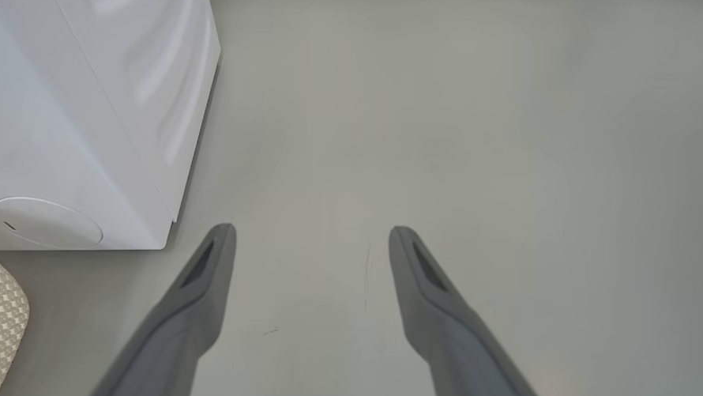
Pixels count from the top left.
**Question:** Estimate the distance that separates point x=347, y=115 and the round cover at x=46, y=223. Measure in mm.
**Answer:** 405 mm

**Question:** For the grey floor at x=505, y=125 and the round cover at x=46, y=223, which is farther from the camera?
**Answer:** the grey floor

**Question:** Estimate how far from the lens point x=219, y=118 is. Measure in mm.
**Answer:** 570 mm

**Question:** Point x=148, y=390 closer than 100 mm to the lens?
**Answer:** yep

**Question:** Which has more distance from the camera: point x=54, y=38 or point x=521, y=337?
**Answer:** point x=521, y=337

